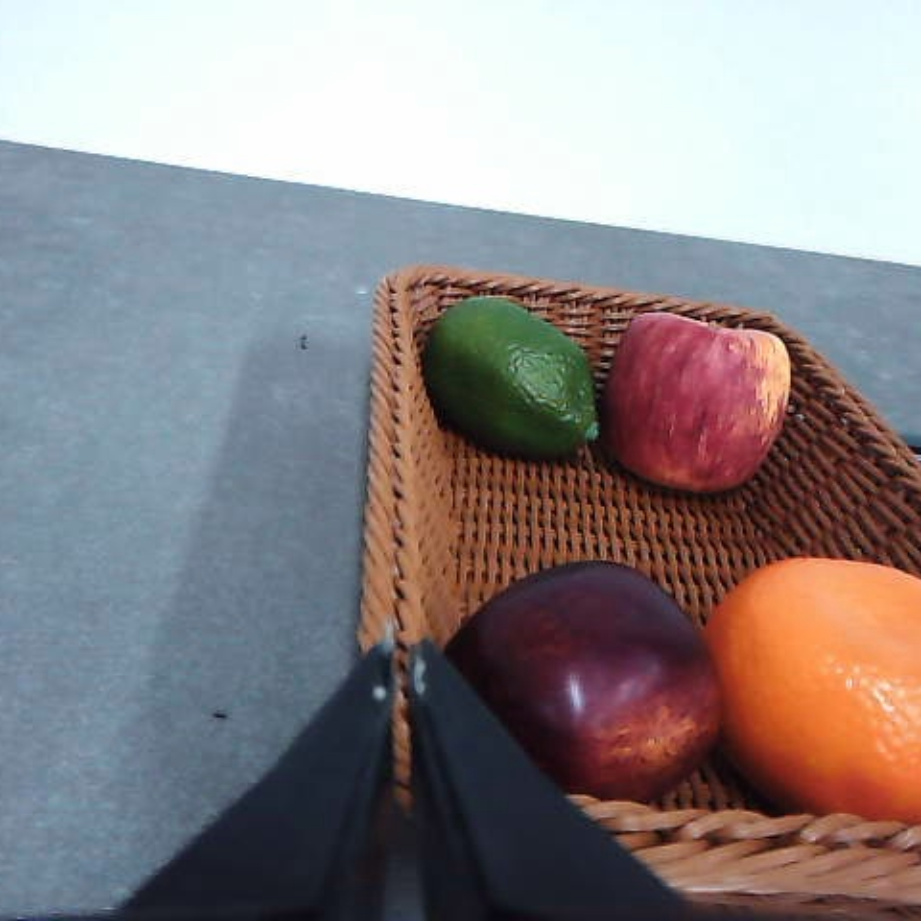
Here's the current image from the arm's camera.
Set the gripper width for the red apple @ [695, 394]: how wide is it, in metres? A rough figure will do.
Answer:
0.07 metres.
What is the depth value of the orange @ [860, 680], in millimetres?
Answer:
209 millimetres.
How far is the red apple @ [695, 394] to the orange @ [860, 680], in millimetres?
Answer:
145 millimetres.
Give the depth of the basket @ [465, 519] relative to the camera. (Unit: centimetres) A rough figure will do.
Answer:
33 centimetres.
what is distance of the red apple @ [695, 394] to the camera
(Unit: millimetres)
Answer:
331 millimetres.
